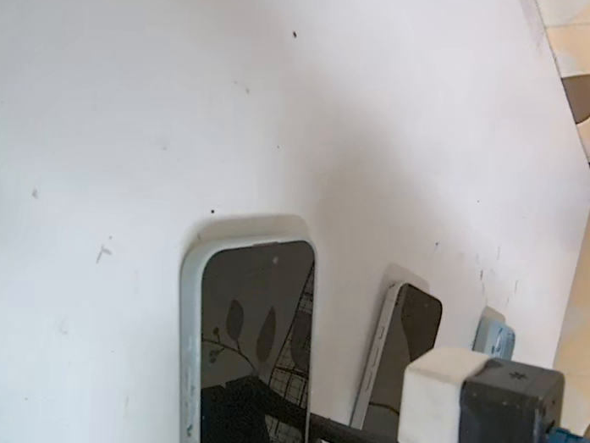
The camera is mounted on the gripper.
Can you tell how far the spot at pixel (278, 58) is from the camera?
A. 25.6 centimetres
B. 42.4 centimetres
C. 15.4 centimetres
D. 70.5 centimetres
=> A. 25.6 centimetres
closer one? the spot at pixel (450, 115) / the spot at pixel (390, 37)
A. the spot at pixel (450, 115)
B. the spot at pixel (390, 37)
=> B. the spot at pixel (390, 37)
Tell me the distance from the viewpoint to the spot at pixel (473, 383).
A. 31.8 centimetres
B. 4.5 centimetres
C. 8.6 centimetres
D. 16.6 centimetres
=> D. 16.6 centimetres
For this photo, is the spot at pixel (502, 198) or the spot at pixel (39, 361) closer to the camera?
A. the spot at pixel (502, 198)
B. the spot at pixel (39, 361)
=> B. the spot at pixel (39, 361)
